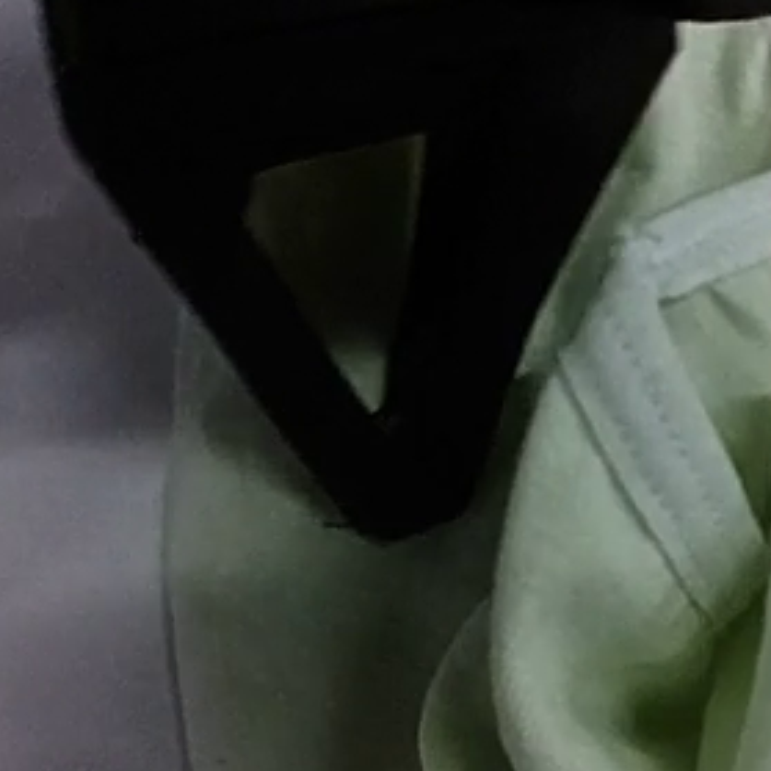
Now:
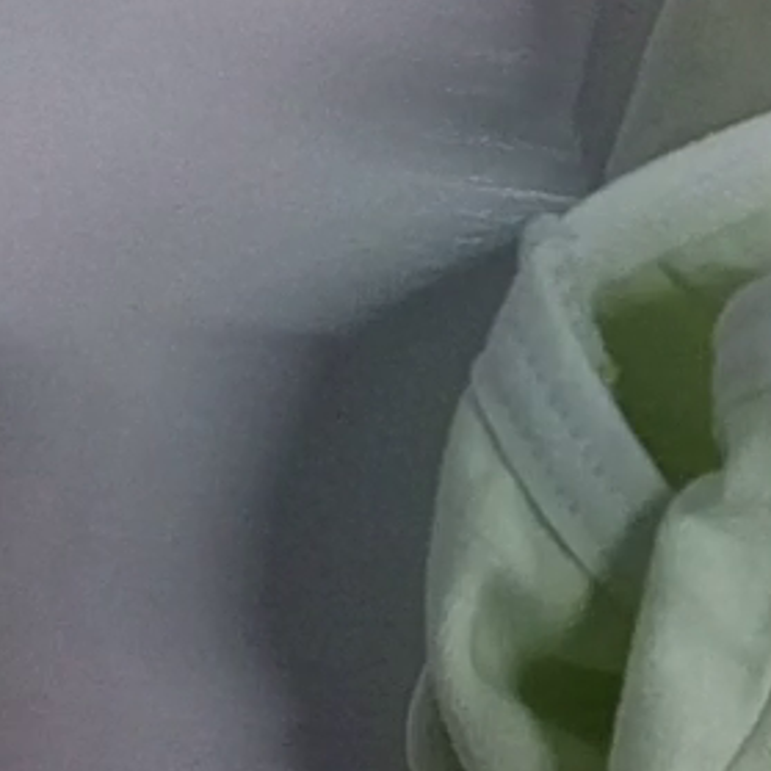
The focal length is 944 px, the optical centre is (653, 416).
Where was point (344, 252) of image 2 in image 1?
[116, 454]
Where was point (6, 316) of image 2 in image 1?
out of view
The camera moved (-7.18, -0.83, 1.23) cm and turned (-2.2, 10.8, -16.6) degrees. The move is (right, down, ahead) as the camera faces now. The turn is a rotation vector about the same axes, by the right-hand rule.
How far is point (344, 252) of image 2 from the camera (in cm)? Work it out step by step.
In image 1: (116, 454)
Lens distortion: too large to triangulate
Depth by eye ≈ 10.4 cm
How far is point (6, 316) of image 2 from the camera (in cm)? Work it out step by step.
In image 1: out of view, so can't triangulate
Depth by eye ≈ 8.8 cm
